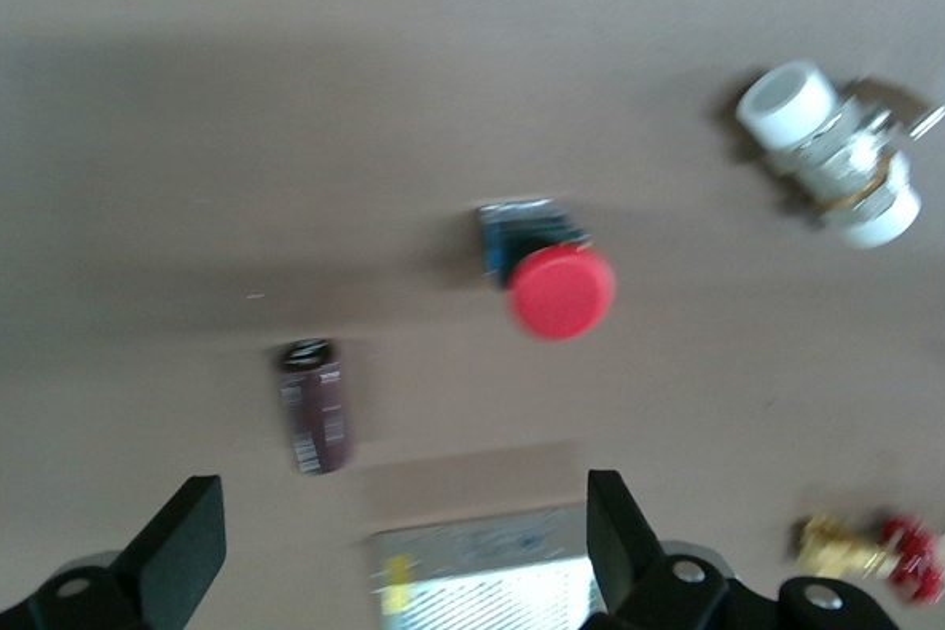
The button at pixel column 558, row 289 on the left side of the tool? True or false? false
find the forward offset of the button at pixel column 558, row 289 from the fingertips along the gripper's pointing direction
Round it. Only counting the approach direction, the button at pixel column 558, row 289 is forward of the fingertip plane by 8 centimeters.
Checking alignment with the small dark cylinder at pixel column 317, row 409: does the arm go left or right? Measured against the claw, the small dark cylinder at pixel column 317, row 409 lies left.
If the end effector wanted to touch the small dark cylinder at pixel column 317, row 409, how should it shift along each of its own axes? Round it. The hand-frame displacement from the fingertips to the small dark cylinder at pixel column 317, row 409 is 5 centimeters to the left, 3 centimeters down and 14 centimeters forward.
